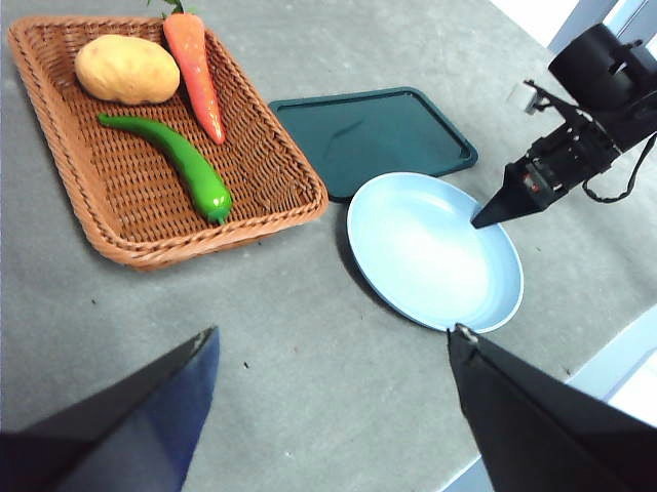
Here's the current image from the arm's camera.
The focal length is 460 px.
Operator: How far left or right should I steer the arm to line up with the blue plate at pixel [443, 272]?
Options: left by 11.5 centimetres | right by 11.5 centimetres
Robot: right by 11.5 centimetres
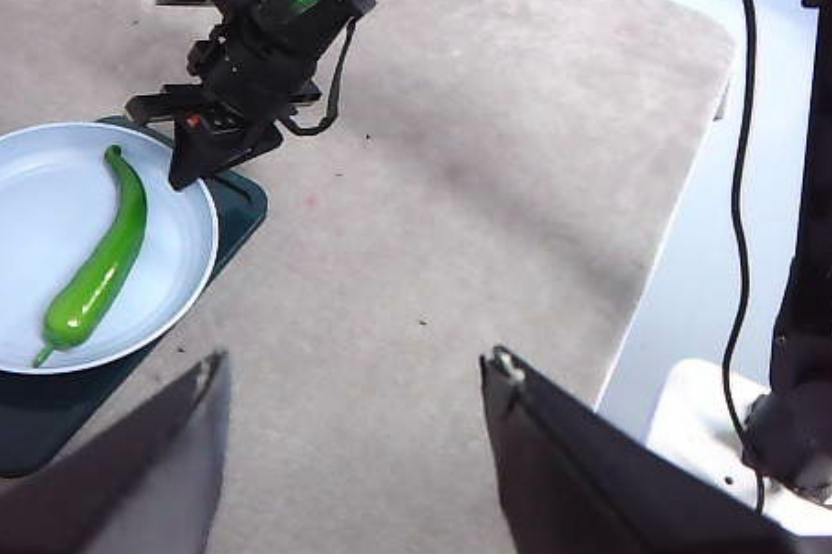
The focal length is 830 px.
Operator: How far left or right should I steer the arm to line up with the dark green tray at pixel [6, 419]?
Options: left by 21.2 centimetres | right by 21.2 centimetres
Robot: left by 21.2 centimetres
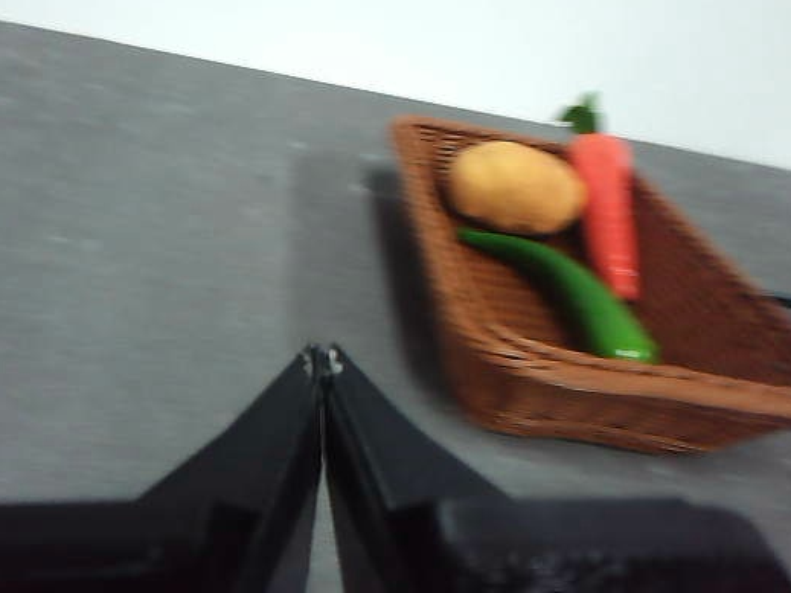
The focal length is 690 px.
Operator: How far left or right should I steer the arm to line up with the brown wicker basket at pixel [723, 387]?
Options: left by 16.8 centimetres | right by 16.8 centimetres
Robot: right by 16.8 centimetres
